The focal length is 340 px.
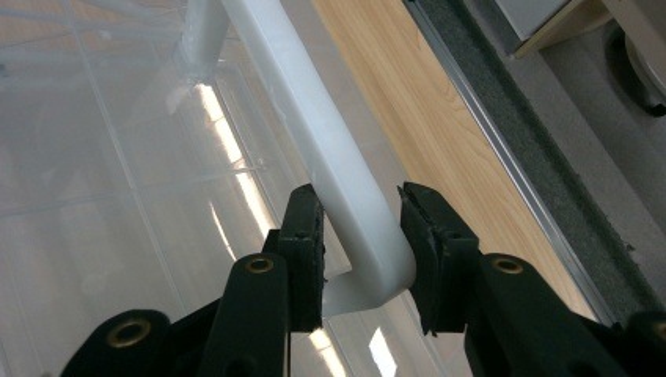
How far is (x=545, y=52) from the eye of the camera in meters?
1.386

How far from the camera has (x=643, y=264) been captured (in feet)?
3.873

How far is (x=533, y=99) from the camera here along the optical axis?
1295 millimetres

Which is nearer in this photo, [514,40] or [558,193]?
[558,193]

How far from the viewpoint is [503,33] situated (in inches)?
52.10

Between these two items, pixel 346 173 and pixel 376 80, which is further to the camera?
pixel 376 80

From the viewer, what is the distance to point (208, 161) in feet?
1.068

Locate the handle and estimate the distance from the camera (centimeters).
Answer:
[314, 118], 9.8 centimeters

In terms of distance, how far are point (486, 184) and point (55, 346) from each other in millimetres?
430

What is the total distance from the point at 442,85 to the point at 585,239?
41.87 inches

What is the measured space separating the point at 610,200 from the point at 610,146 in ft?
0.746

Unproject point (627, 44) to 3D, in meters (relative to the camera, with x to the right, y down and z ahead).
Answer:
(1.219, -0.593, 1.403)

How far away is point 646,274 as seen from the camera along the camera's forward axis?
46.15 inches

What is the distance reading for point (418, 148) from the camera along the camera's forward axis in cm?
40.4

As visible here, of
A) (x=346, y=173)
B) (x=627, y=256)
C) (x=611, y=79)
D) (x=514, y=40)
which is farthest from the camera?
(x=611, y=79)

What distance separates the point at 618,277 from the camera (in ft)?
3.744

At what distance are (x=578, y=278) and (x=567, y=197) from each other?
28.0cm

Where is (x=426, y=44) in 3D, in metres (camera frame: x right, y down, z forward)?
(0.125, -0.191, 0.453)
